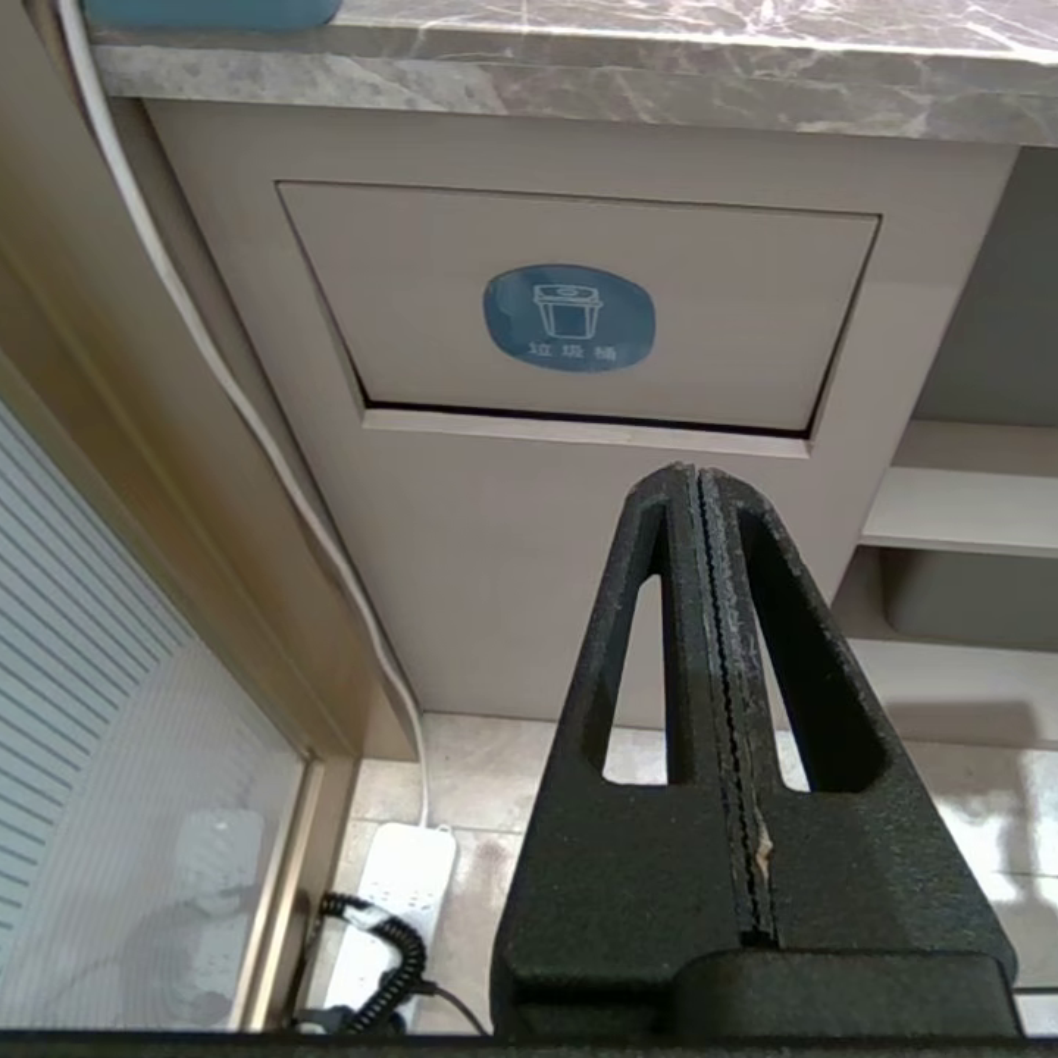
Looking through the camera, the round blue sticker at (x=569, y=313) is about 56.1 centimetres away.
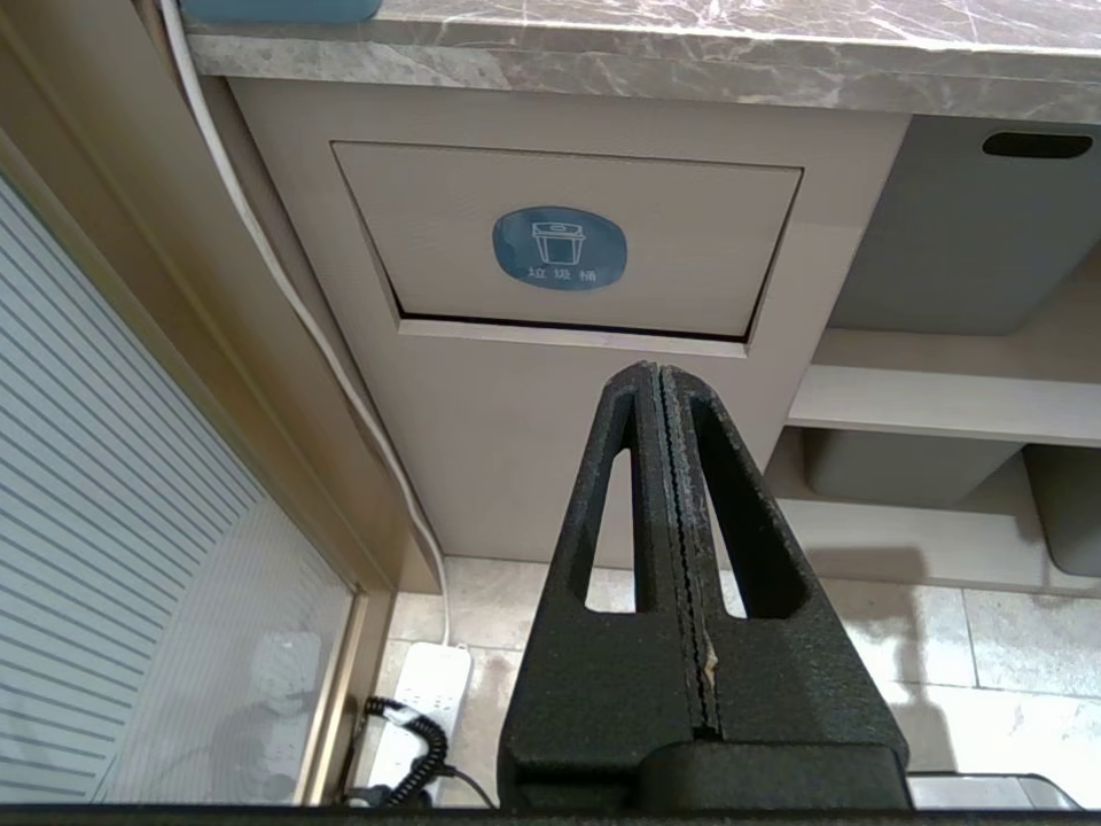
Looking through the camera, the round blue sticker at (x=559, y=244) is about 56.0 centimetres away.
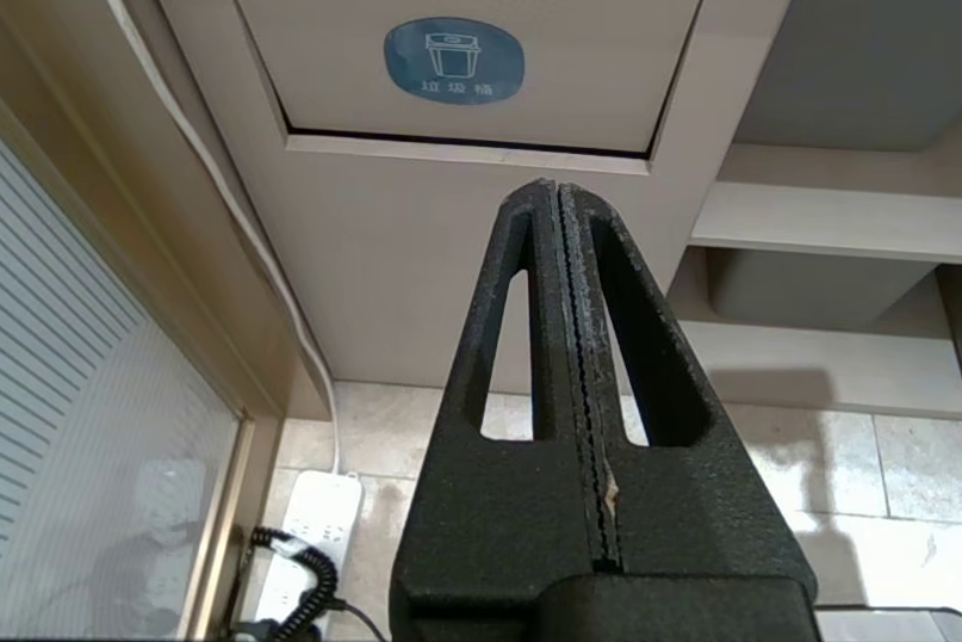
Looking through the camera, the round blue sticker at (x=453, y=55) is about 55.7 centimetres away.
